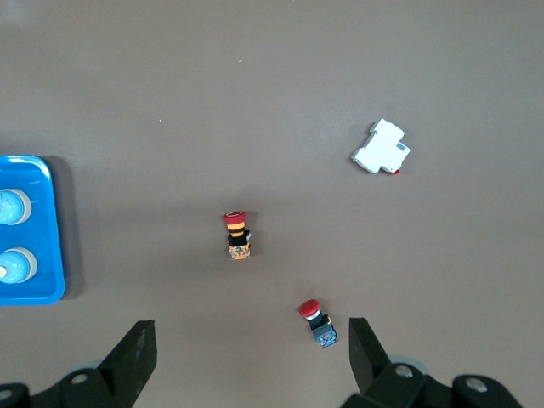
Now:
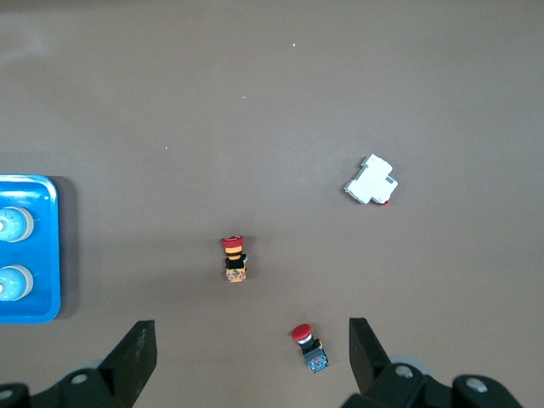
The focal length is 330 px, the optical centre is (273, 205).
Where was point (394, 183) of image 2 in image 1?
[406, 149]
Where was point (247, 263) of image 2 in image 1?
[251, 239]
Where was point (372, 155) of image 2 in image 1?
[382, 120]
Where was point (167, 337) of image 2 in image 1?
[174, 315]
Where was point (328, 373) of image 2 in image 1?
[337, 348]
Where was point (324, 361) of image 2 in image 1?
[333, 337]
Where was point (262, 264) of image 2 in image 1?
[266, 240]
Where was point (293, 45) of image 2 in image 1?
[292, 0]
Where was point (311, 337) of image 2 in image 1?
[319, 312]
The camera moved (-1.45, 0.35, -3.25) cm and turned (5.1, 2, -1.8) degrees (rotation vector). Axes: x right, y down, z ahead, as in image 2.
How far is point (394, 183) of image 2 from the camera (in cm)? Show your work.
Same point in image 1: (406, 149)
Lens distortion: small
Corrected for the turn = (406, 149) rotated by (-5.1, -2, 1.8) degrees = (393, 183)
Disparity in x = 393 - 394 = -1 px, too small to triangulate
Depth by eye ≈ 56.0 cm
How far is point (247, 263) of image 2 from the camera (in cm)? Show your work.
Same point in image 1: (251, 239)
Lens distortion: small
Corrected for the turn = (251, 239) rotated by (-5.1, -2, 1.8) degrees = (237, 268)
Disparity in x = 237 - 247 = -10 px
Pixels from centre = 237 - 273 = -36 px
Depth = (focal length * move right - pixels from centre * move ahead) / disparity = (330 * (-1.45) - (-36) * (-3.25)) / (-10) = (-478.5 - 117) / (-10) = -595.5 / (-10) = 59.5 cm
